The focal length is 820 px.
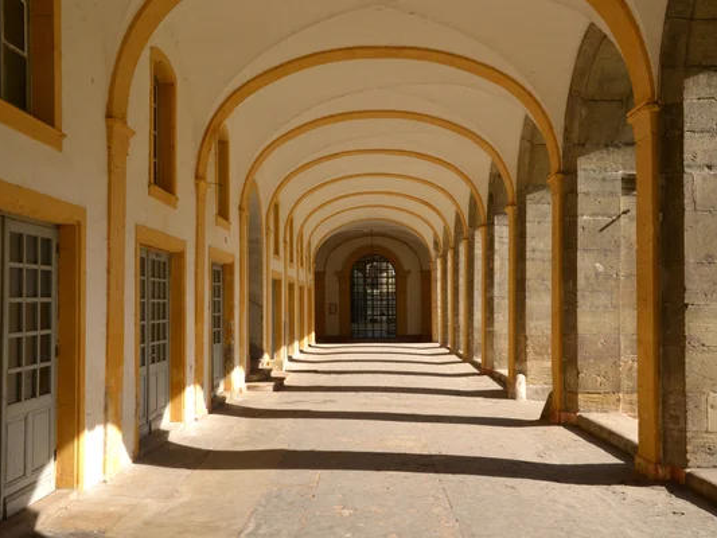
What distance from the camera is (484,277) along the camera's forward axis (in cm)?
1684

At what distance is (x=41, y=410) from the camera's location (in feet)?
18.2

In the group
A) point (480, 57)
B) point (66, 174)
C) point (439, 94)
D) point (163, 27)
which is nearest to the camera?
point (66, 174)

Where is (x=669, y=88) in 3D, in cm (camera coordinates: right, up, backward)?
(251, 146, -656)

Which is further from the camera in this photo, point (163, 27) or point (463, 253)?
point (463, 253)

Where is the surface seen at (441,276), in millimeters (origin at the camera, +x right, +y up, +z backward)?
(2849, -253, -27889)

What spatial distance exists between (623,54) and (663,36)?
0.61m

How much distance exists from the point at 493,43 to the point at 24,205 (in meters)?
6.39

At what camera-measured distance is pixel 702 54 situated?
6474 mm

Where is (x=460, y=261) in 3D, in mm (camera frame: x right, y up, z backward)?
(2857, 207, -22810)

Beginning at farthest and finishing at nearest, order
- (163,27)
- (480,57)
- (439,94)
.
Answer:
(439,94) → (480,57) → (163,27)

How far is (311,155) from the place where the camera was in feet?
56.7

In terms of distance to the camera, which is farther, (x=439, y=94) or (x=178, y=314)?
(x=439, y=94)

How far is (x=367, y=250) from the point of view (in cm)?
3694

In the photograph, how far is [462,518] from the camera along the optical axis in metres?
5.41

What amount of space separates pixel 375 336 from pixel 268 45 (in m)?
28.2

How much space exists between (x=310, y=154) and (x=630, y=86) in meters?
8.70

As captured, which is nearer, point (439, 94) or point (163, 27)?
point (163, 27)

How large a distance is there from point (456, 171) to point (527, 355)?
20.0 ft

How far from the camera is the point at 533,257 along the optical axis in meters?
12.7

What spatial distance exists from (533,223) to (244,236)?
4.78 meters

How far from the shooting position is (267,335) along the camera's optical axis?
16696 millimetres

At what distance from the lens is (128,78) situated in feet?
22.4
